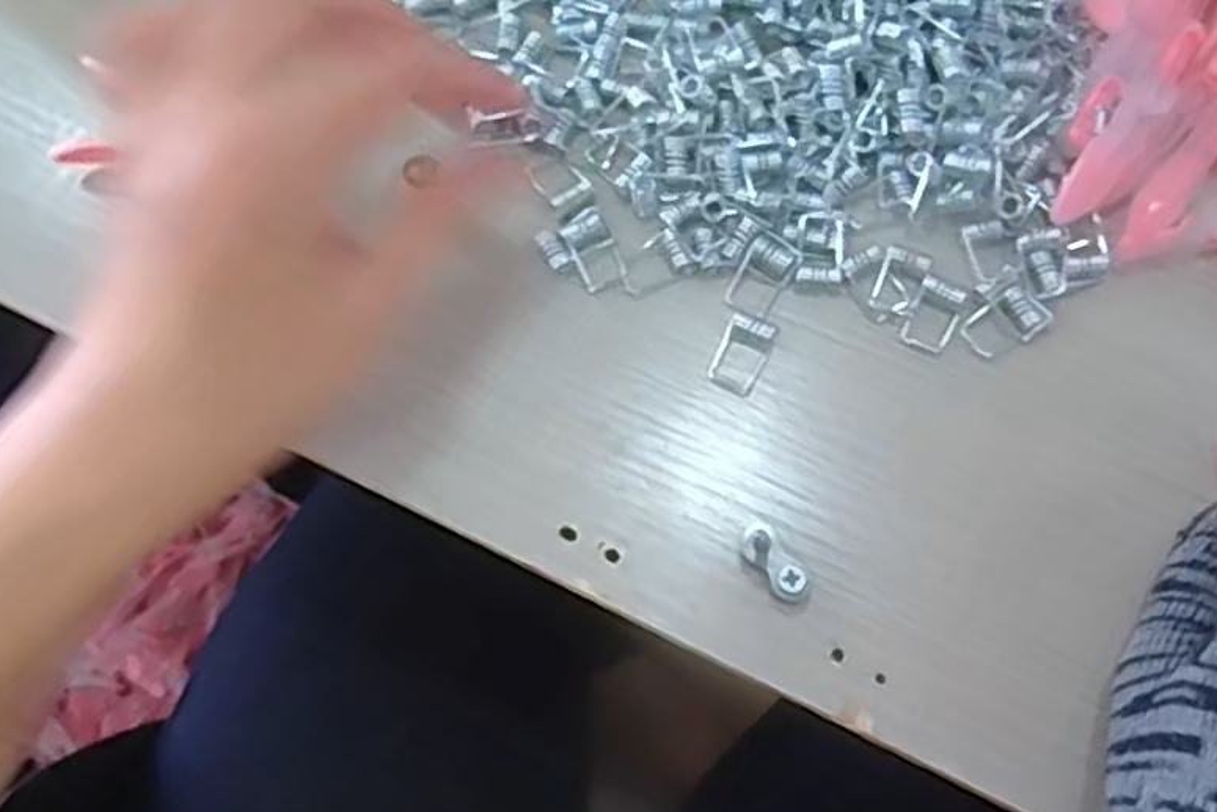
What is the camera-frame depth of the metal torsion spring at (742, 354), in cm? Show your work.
Edges: (758, 318), (726, 390)
Physical size parallel to the image plane ~ 2.4 cm
Size in the image = sqrt((758 - 726)**2 + (390 - 318)**2) = 79 px
Focal length ~ 1020 px
Depth = focal length * physical size / size in the image = 1020 * 2.4 / 79 = 31.0 cm
